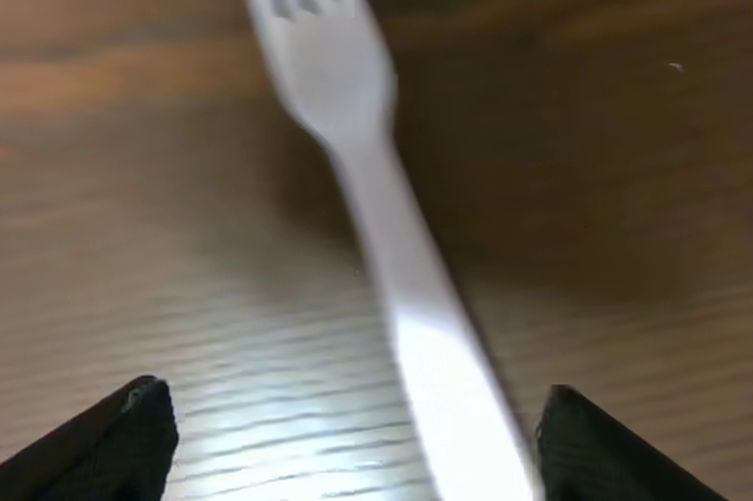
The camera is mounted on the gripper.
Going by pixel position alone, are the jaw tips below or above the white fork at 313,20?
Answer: The jaw tips appear below the white fork at 313,20 in the 2D image.
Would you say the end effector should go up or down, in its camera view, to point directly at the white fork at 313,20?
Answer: Camera frame says up.
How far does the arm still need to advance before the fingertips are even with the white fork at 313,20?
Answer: About 7.4 cm, forward only.
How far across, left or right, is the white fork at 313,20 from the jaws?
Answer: Estimate: 0.9 cm to the left.
